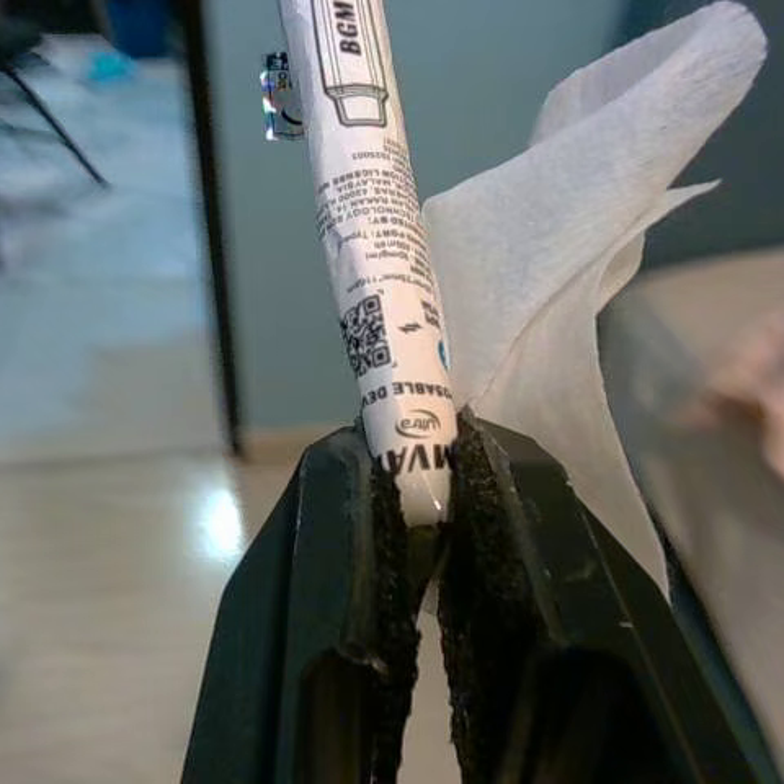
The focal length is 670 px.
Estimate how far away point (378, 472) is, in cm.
8.0
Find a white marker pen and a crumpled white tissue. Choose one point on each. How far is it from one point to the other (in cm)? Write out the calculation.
White marker pen: at (366, 227), depth ≈ 10.0 cm
Crumpled white tissue: at (587, 278), depth ≈ 11.5 cm
Gap across the image ≈ 3.9 cm
Depth gap = 11.5 − 10.0 = 1.5 cm
Distance = √(gap across the image² + depth gap²) = √(3.9² + 1.5²) = 4.2 cm
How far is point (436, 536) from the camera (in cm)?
8.2
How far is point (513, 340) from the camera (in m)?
0.113
